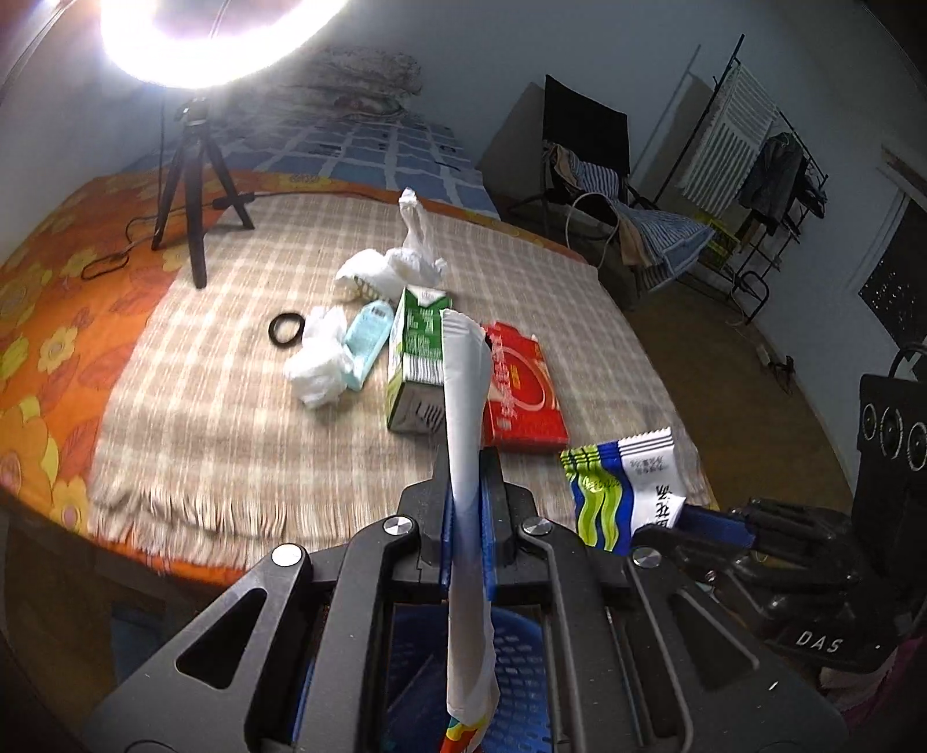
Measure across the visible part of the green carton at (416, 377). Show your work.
True size ≈ 12.4 cm
Edge pixels: (413, 433), (421, 287)
Size in pixels = √((421 − 413)² + (433 − 287)²) = 146 px
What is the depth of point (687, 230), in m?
1.100
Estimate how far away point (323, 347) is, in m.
0.270
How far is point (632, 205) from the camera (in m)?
1.787
